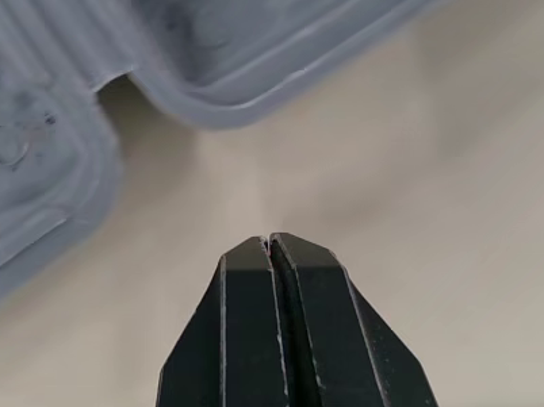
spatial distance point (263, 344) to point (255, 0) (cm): 7.2
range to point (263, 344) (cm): 6.5
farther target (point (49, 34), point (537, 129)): point (537, 129)
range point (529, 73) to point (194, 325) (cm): 10.1
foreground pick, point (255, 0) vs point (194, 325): point (194, 325)
